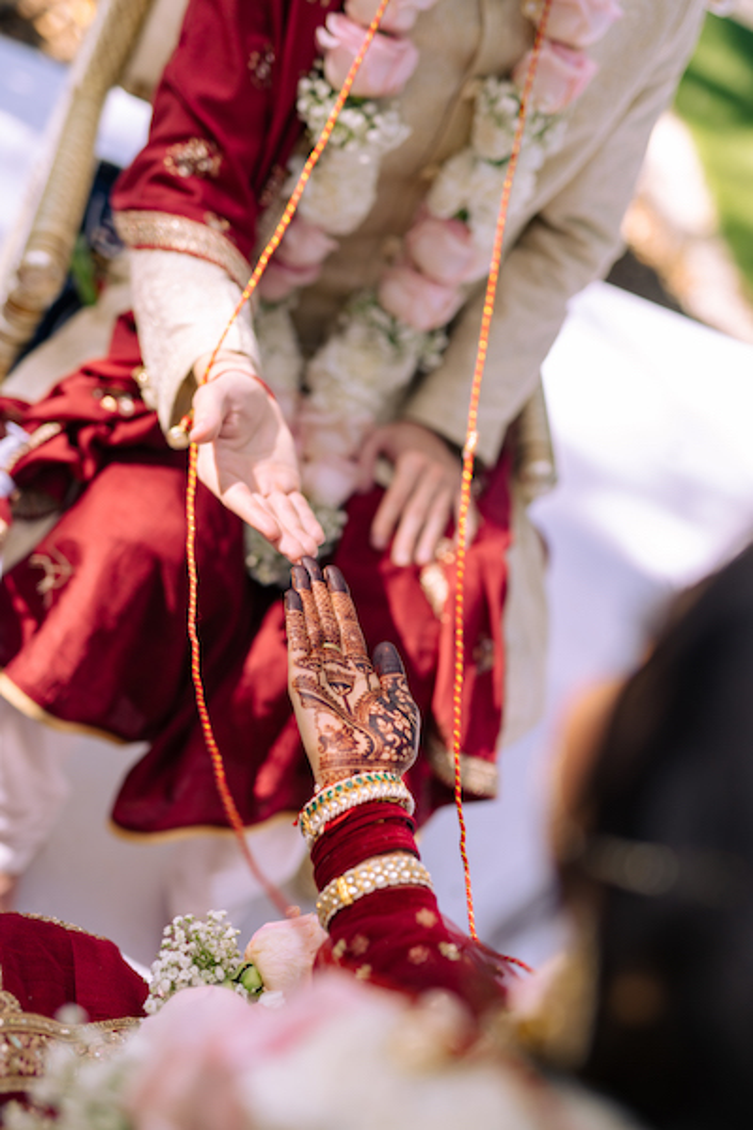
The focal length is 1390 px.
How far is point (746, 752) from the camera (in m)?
0.64
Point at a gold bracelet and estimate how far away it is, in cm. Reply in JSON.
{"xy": [371, 882], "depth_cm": 83.9}
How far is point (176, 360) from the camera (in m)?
1.16
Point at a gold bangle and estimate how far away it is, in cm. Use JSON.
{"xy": [351, 799], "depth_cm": 88.0}
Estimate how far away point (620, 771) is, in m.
0.66
